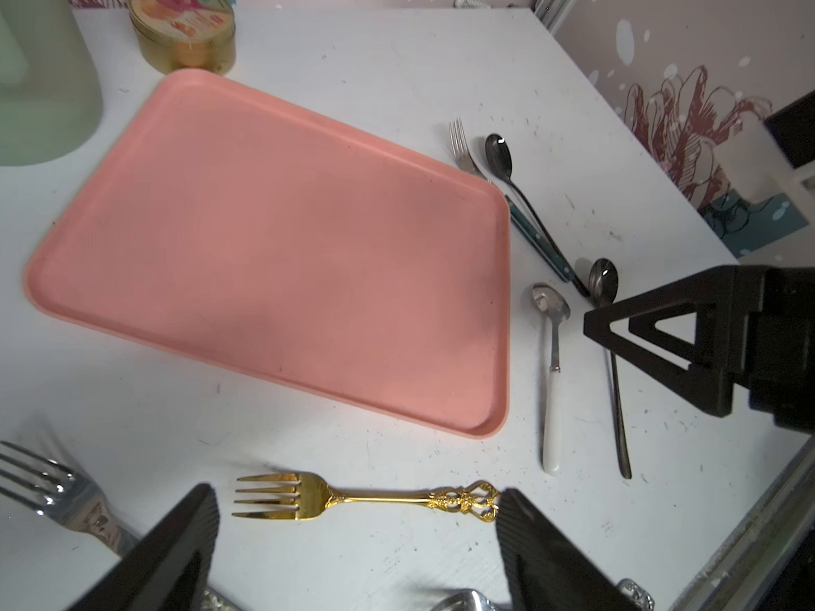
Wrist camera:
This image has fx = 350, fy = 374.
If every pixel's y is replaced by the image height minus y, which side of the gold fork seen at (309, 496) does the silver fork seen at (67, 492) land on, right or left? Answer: left
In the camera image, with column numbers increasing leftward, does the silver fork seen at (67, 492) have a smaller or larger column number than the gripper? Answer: larger
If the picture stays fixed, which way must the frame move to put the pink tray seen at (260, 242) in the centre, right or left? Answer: left
